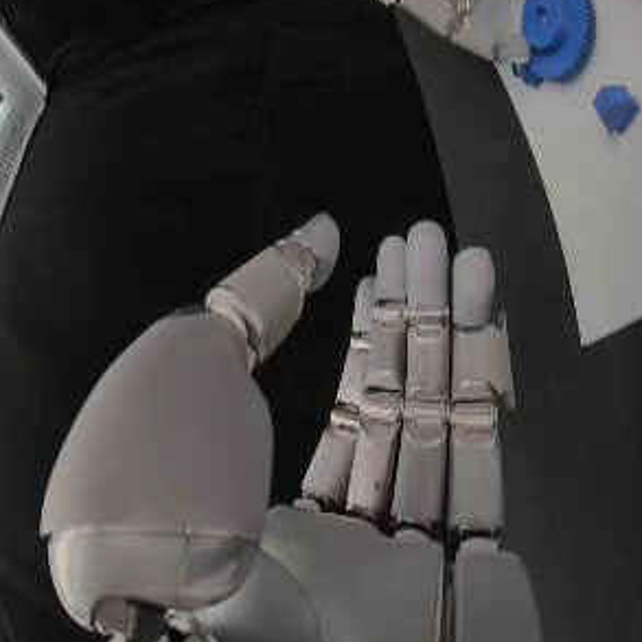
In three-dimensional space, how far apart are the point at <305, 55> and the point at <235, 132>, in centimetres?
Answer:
~36.1 centimetres
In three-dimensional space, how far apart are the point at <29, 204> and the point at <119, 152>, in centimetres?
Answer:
~52.8 centimetres
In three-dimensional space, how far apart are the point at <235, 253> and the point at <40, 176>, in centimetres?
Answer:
~115.4 centimetres
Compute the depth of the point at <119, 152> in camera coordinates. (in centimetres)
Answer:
~88.8 centimetres
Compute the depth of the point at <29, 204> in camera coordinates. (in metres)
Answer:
~0.873 metres
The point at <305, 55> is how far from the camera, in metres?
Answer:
~0.910 metres
